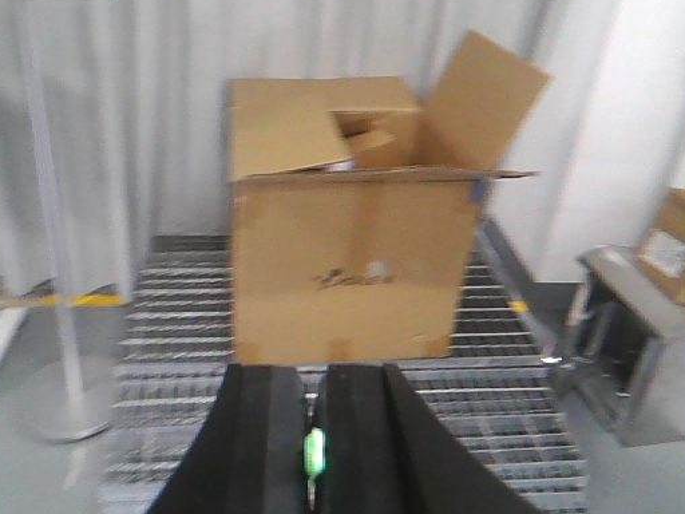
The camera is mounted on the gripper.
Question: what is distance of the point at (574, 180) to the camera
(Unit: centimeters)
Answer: 185

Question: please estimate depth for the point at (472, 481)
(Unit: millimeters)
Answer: 85

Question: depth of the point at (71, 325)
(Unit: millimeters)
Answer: 1461

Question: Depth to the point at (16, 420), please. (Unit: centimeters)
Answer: 152

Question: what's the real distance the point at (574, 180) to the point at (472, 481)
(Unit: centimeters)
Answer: 188

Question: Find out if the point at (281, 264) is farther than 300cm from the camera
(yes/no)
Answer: no

